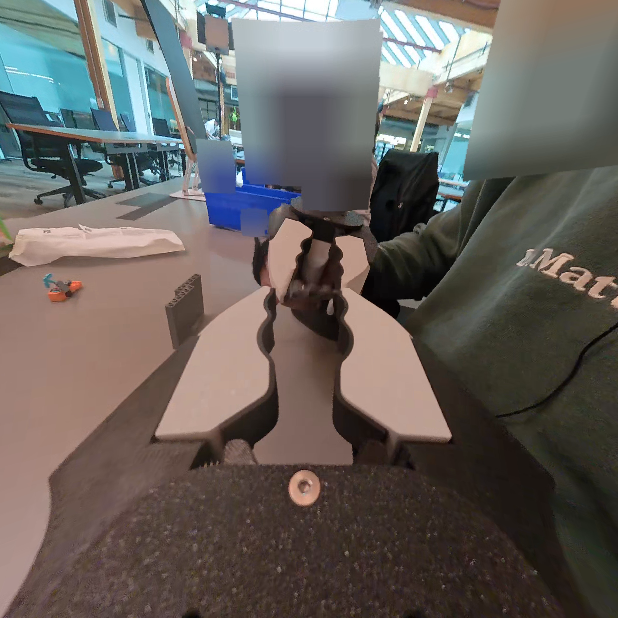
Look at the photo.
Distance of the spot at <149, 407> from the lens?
2.6in, roughly.
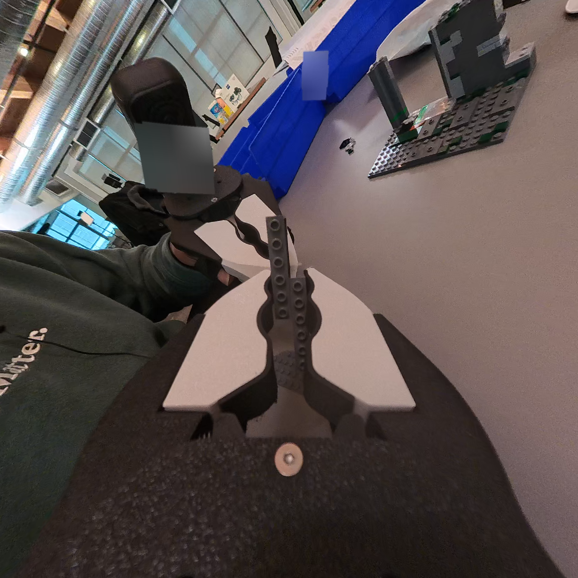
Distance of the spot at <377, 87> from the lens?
11.0in, roughly.
